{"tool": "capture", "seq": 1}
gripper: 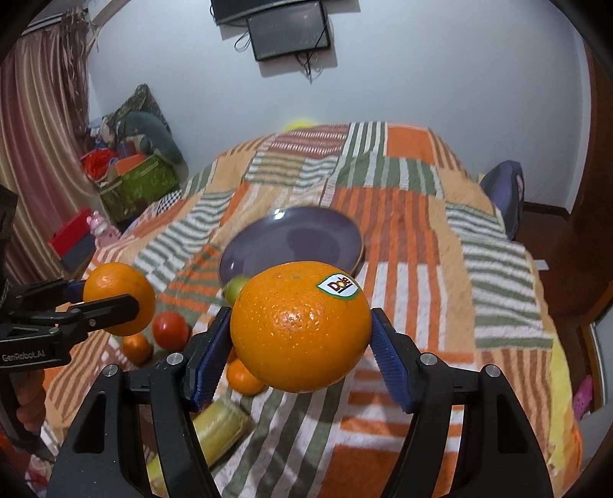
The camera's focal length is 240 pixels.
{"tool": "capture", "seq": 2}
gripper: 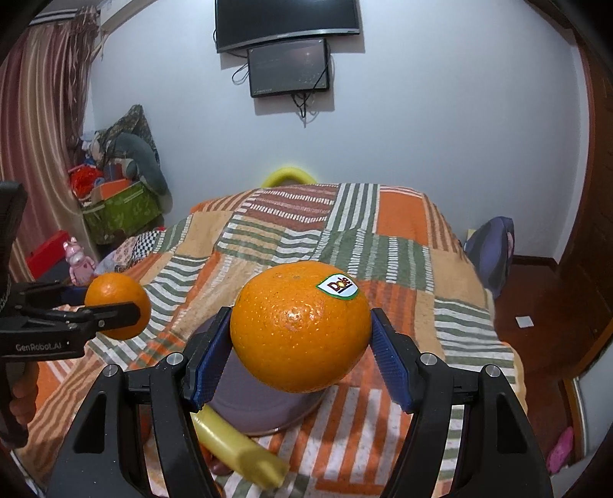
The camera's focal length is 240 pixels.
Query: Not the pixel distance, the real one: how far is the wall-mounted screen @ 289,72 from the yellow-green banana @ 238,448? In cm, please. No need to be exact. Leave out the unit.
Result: 124
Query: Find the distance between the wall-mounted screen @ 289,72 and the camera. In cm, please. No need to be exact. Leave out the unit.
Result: 87
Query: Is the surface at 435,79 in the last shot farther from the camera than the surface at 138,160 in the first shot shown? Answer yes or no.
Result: No
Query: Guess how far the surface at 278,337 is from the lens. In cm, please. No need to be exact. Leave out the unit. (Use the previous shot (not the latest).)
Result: 8
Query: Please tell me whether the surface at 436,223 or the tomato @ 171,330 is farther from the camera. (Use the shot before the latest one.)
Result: surface at 436,223
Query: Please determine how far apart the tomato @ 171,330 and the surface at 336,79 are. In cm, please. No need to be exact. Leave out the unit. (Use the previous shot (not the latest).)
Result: 127
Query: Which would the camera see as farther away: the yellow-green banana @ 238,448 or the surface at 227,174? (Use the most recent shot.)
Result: surface at 227,174
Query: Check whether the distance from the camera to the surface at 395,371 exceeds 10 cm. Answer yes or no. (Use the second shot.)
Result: No
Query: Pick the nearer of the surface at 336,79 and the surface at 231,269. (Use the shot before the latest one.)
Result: surface at 231,269
